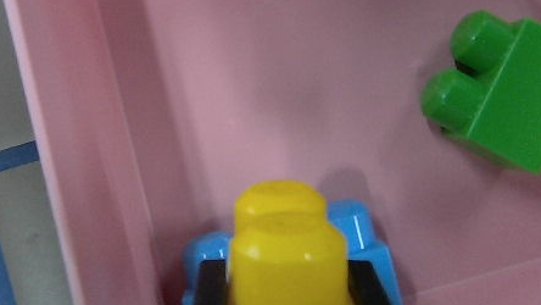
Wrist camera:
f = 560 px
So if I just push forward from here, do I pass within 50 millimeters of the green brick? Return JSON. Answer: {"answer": false}
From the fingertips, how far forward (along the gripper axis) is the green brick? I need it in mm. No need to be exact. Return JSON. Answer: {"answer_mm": 102}
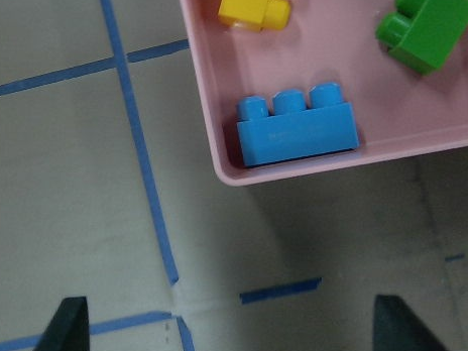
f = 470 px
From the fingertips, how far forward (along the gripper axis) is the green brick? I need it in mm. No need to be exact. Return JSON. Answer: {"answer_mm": 235}
